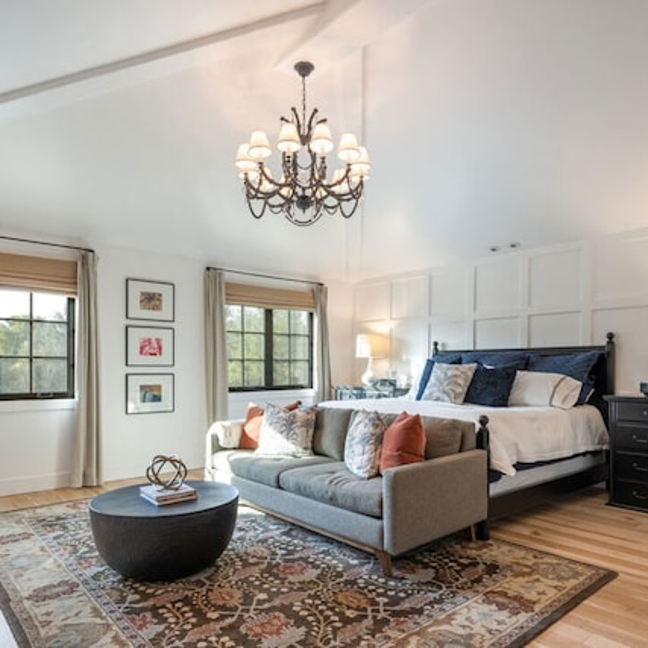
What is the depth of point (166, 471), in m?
3.093
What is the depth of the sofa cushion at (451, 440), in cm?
343.9
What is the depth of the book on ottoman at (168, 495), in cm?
296.8
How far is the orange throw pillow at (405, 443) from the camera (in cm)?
326.8
